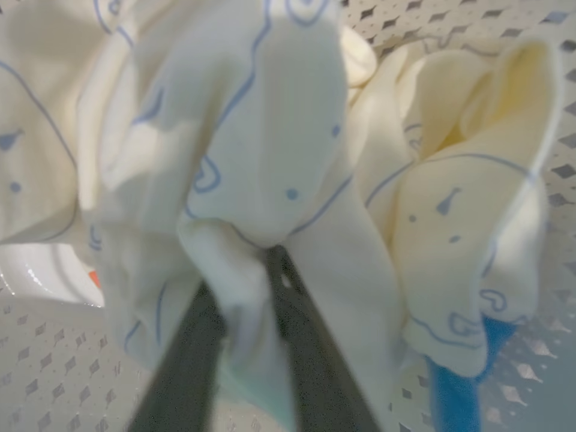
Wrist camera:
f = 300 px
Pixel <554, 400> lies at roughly 11 cm from the camera.
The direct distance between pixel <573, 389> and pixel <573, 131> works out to 9 cm.
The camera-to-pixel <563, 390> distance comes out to 11 cm.
